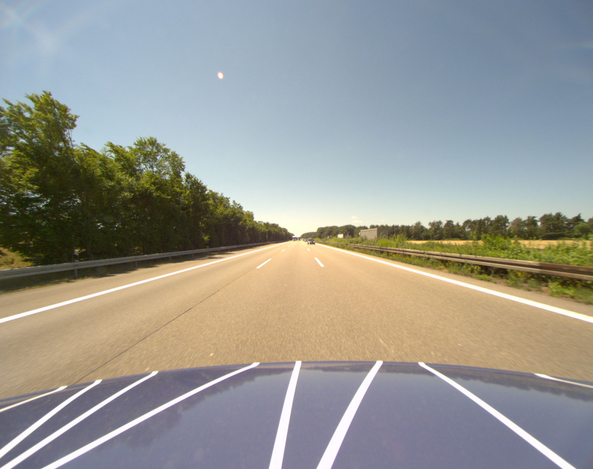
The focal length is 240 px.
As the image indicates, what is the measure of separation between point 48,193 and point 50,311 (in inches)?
364

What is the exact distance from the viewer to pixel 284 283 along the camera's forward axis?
8.78 m

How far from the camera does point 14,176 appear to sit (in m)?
12.0

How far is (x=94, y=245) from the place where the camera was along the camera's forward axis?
1623cm

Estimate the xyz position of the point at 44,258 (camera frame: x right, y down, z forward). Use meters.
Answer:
(-14.11, 1.35, 13.48)

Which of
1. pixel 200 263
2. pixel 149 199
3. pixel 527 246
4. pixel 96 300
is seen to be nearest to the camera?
pixel 96 300

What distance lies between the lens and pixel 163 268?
50.0 ft

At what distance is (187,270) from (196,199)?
1729 cm

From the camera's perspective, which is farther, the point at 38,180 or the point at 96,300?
the point at 38,180

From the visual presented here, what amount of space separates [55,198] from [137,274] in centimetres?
559

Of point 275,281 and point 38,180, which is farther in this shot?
point 38,180

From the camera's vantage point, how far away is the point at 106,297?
7.68 meters

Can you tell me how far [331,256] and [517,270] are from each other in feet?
45.3

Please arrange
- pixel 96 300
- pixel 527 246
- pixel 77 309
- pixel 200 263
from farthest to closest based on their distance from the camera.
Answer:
1. pixel 200 263
2. pixel 527 246
3. pixel 96 300
4. pixel 77 309

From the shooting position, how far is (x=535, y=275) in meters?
6.33

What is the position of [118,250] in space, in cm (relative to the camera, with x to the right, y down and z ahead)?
(-1239, 112, 1676)

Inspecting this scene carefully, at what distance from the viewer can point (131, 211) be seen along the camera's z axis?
18.8 metres

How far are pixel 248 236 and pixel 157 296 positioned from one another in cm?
4980

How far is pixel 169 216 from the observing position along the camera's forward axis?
22230 mm

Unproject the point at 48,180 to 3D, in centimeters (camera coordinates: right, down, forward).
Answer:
(-1232, -267, 1208)

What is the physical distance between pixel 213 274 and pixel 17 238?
28.2 ft

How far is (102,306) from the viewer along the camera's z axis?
6389mm
